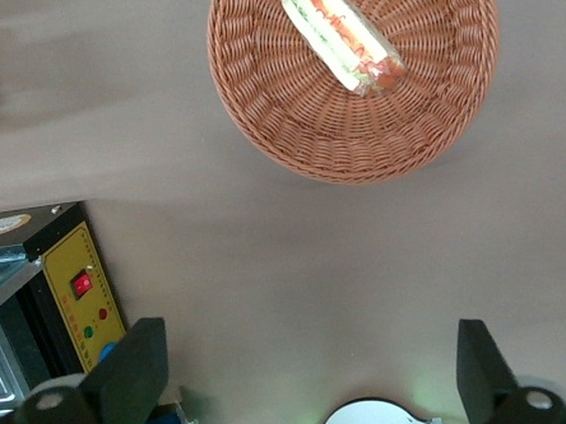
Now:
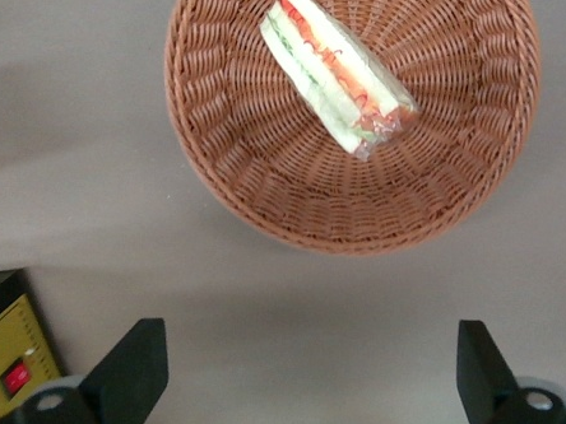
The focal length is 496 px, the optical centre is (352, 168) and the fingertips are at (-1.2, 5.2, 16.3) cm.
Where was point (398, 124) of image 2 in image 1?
[387, 70]
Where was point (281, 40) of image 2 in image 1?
[298, 9]
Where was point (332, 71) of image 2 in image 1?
[337, 32]
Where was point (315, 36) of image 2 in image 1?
[325, 5]
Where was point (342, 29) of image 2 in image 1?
[345, 1]
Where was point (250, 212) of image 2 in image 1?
[271, 147]
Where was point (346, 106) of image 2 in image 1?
[348, 56]
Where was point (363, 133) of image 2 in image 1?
[361, 75]
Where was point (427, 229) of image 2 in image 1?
[411, 162]
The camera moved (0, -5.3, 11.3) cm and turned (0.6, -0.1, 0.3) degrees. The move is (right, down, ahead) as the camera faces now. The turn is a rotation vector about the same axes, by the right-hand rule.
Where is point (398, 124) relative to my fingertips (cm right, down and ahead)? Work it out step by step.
Same point in image 1: (387, 70)
Lens distortion: small
With the camera's turn undone = (387, 70) rotated by (-0.6, 0.1, -0.3) degrees = (387, 75)
Parallax in y = 75 − 124 = -49 px
Pixels from centre = 75 − 168 = -93 px
Depth = (focal length × move down − pixels from centre × move ahead) ÷ parallax = (496 × (-5.3) − (-93) × 11.3) ÷ (-49) = (-2628.8 − (-1050.9)) ÷ (-49) = -1577.9 ÷ (-49) = 32.2 cm
Right of the camera = (x − centre x) × depth ÷ focal length = (398 − 352) × 32.2 ÷ 496 = 3.0 cm
Down from the camera = (y − centre y) × depth ÷ focal length = (124 − 168) × 32.2 ÷ 496 = -2.9 cm
Offset = (right, down, depth) − fingertips = (3.0, -2.9, 32.2) − (-1.2, 5.2, 16.3) = (4.2, -8.1, 15.9) cm
Between the fingers? no
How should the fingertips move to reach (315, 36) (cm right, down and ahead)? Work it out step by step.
Same point in image 1: (325, 5)
Lens distortion: small
With the camera's turn undone = (325, 5) rotated by (-0.6, 0.1, -0.3) degrees = (325, 11)
Parallax in y = 11 − 36 = -25 px
Pixels from centre = 11 − 168 = -157 px
Depth = (focal length × move down − pixels from centre × move ahead) ÷ parallax = (496 × (-5.3) − (-157) × 11.3) ÷ (-25) = (-2628.8 − (-1774.1)) ÷ (-25) = -854.7 ÷ (-25) = 34.2 cm
Right of the camera = (x − centre x) × depth ÷ focal length = (315 − 352) × 34.2 ÷ 496 = -2.6 cm
Down from the camera = (y − centre y) × depth ÷ focal length = (36 − 168) × 34.2 ÷ 496 = -9.1 cm
Offset = (right, down, depth) − fingertips = (-2.6, -9.1, 34.2) − (-1.2, 5.2, 16.3) = (-1.4, -14.3, 17.9) cm
Between the fingers? no
